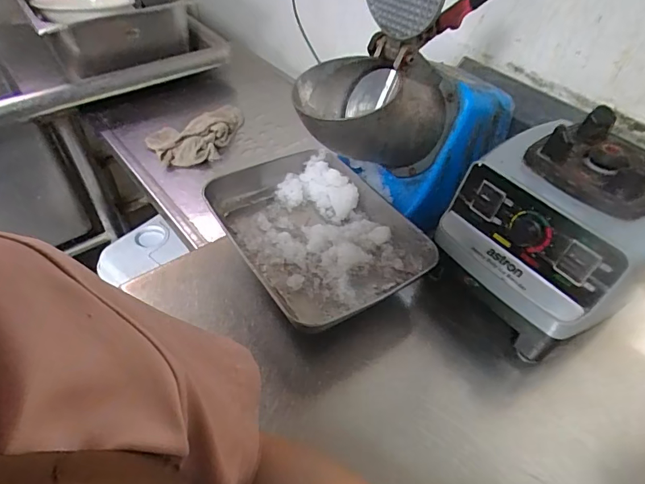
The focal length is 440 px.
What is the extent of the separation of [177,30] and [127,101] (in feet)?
1.08

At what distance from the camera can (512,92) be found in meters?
0.60

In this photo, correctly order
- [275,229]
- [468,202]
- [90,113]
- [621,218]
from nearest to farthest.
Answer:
1. [621,218]
2. [468,202]
3. [275,229]
4. [90,113]

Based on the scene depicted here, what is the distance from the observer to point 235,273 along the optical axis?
55.6cm

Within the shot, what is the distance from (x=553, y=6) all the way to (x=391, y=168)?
1.028 ft

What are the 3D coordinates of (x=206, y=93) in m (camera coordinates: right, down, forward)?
(-0.294, -0.374, 1.091)

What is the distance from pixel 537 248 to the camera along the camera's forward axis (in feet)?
1.46

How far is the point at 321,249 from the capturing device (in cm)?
52.9

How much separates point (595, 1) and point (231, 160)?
63.3 cm

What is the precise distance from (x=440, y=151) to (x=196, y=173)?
48.0cm

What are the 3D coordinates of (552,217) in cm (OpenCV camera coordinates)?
(22.6, -2.5, 43.1)

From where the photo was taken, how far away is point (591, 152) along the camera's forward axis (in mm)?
465

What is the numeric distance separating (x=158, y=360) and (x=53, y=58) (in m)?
1.42

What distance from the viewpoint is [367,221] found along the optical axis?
571mm

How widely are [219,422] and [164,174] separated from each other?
660 mm

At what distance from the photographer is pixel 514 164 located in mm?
470

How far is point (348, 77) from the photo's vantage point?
1.775ft

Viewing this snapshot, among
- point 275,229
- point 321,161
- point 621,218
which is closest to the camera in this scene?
point 621,218

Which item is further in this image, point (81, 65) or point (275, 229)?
point (81, 65)

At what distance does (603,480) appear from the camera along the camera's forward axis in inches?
21.38

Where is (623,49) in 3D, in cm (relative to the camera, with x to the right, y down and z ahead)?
(39.6, -25.3, 57.4)

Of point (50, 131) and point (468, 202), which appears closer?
point (468, 202)

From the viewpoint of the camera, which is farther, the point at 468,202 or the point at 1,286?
the point at 468,202
